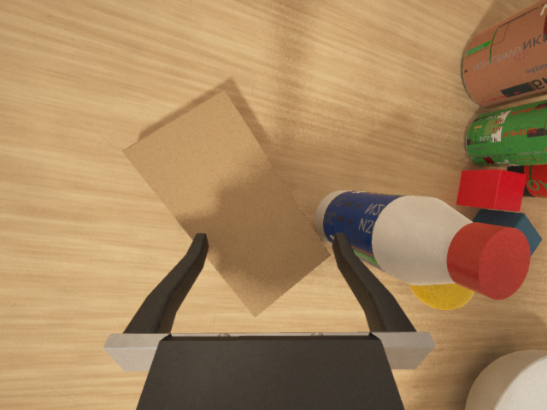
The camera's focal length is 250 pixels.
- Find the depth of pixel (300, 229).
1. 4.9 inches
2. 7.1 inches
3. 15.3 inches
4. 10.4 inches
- 2
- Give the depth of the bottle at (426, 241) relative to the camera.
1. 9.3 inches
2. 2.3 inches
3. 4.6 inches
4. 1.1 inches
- 3
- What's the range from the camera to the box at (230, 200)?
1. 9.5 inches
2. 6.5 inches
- 2
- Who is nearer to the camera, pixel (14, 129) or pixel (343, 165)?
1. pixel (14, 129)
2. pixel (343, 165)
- 1
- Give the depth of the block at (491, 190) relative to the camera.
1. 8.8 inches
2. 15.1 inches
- 1
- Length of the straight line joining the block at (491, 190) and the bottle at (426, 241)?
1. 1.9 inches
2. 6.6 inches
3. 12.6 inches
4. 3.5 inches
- 2
